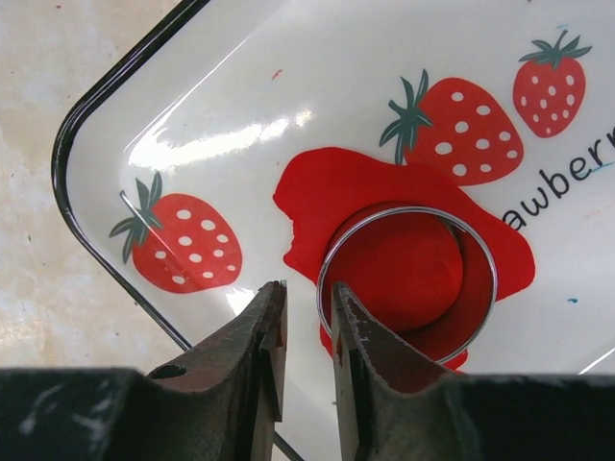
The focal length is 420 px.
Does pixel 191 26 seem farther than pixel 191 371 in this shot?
Yes

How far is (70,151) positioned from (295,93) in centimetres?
10.7

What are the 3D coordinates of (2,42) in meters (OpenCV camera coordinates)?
(-0.136, -0.084, 0.187)

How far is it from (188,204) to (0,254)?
0.10m

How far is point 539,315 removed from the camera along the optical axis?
0.20 meters

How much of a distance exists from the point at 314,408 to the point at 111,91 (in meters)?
0.18

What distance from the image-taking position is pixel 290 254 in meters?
0.20

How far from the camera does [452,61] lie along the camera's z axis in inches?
7.13

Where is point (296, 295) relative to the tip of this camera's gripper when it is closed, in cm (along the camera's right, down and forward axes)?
(-0.5, 1.0, 5.5)

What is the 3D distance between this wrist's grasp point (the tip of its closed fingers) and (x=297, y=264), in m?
0.05

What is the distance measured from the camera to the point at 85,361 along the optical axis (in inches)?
8.55

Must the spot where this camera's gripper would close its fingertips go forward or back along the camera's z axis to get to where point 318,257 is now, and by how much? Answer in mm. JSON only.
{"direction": "forward", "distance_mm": 50}

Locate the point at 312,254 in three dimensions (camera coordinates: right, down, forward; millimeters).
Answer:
(3, 11, 199)

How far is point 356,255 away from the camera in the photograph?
19.5cm

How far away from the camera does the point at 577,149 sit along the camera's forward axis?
0.19m

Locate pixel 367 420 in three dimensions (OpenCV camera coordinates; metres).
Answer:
(0.010, 0.031, 0.068)

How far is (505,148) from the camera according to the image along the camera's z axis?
0.19 metres

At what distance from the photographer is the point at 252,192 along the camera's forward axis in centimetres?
19.4

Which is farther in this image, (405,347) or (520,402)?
(405,347)

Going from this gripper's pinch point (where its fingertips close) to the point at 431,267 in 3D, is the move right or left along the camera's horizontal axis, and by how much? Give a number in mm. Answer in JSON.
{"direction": "right", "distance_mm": 59}

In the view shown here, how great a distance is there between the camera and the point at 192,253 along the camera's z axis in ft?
0.66

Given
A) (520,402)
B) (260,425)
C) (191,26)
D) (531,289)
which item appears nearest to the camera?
(520,402)

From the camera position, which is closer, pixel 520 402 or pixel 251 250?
pixel 520 402

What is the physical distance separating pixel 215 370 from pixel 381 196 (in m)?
0.14

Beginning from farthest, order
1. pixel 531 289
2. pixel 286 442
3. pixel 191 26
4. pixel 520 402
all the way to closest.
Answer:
1. pixel 286 442
2. pixel 531 289
3. pixel 191 26
4. pixel 520 402

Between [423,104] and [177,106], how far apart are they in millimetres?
110

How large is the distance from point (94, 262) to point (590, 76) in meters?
0.25
